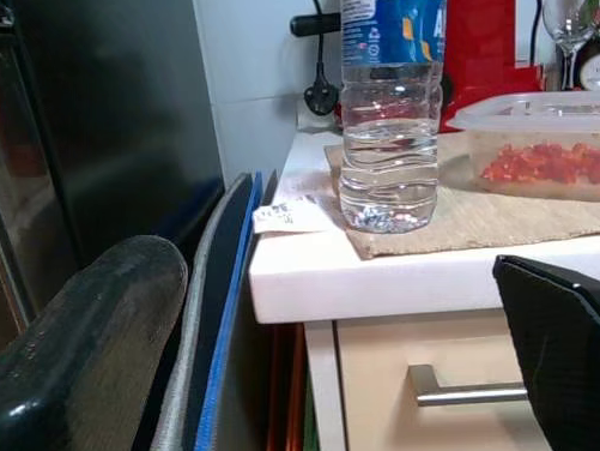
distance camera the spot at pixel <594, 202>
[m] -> Maybe 0.310 metres.
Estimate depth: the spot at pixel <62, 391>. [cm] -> Depth: 5.9 centimetres.
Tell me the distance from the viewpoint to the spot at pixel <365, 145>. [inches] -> 11.7 inches from the camera.
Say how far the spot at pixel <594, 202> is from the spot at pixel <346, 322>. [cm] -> Just about 17.7 centimetres.
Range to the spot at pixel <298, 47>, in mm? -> 743 millimetres.
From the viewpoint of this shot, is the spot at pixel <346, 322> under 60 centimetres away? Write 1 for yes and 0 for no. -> 1
